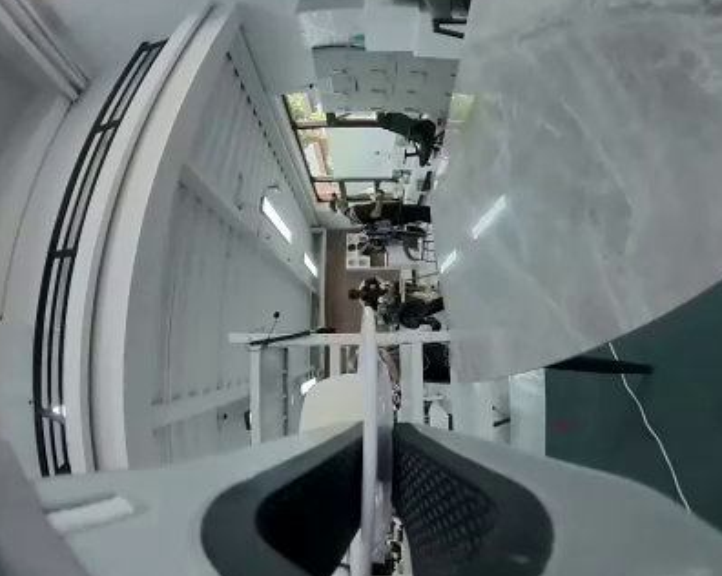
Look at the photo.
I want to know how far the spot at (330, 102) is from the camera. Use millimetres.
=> Around 3070mm.
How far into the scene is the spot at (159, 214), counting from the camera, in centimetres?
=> Around 163.4cm.
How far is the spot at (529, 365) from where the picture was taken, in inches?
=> Around 13.5in.
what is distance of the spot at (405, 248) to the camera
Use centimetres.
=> Around 456.4cm.
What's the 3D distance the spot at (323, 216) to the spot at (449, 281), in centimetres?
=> Around 457.8cm.
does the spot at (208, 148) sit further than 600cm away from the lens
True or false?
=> False.
